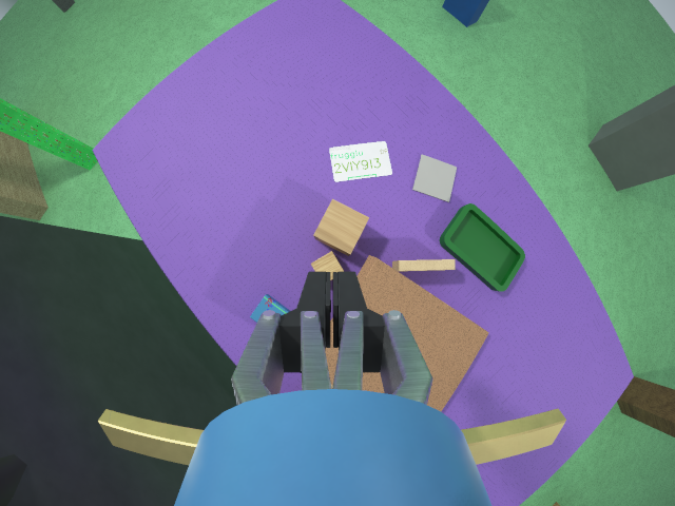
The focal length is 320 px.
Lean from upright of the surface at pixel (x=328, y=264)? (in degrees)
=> 90°
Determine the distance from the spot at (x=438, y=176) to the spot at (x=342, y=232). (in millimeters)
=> 179 mm
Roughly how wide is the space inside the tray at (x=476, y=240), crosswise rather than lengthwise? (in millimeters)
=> 59 mm
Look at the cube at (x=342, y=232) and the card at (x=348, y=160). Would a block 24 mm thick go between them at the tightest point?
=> Yep
